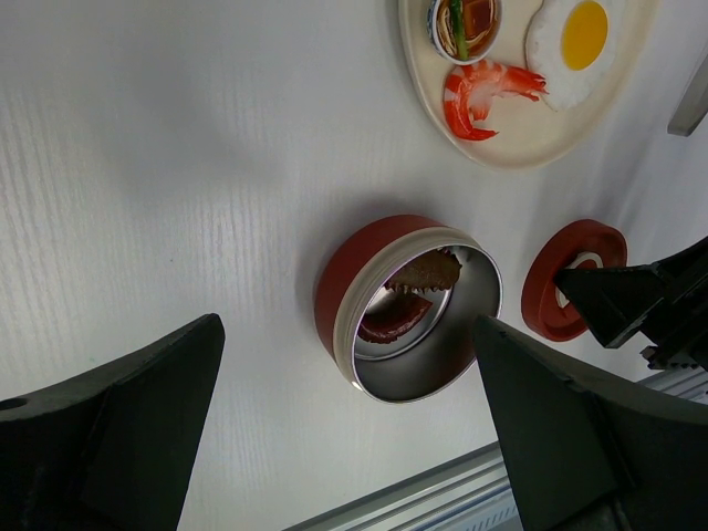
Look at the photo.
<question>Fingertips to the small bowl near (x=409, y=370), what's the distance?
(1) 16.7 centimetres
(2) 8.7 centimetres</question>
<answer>(1)</answer>
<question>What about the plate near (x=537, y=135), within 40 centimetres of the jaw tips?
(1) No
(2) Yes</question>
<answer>(2)</answer>
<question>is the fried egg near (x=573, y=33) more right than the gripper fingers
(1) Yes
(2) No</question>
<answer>(1)</answer>
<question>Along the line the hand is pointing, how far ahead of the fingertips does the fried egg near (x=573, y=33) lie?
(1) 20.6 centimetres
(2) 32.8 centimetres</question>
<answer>(1)</answer>
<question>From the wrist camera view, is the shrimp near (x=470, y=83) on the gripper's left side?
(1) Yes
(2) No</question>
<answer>(2)</answer>
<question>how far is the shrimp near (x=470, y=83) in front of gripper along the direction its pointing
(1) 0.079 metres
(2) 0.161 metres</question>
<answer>(2)</answer>
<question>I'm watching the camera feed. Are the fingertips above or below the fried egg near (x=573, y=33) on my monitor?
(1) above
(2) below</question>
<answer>(2)</answer>
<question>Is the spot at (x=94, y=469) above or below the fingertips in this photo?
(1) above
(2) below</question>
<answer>(2)</answer>
